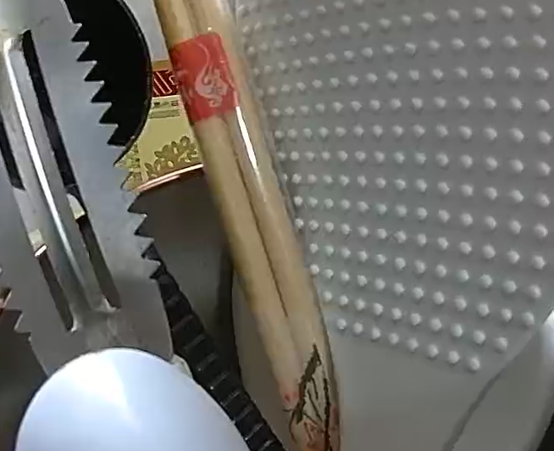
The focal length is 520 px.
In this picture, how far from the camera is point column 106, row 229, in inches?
3.6
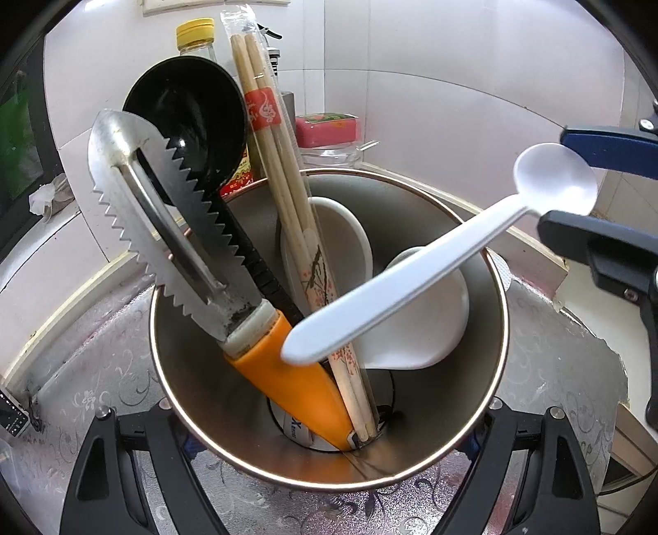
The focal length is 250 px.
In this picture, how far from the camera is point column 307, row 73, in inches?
10.3
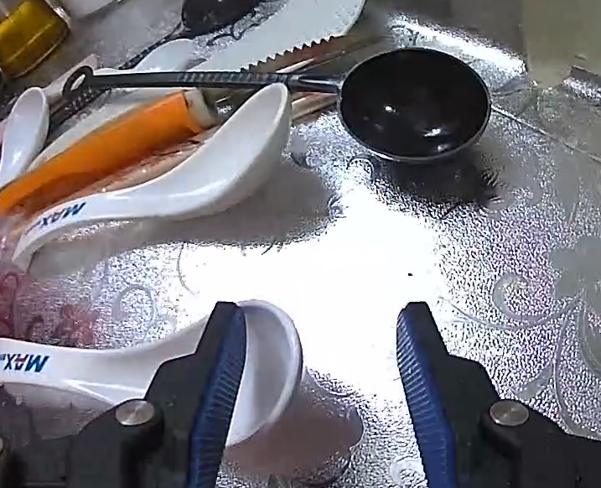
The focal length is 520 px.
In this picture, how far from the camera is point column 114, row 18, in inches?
12.6
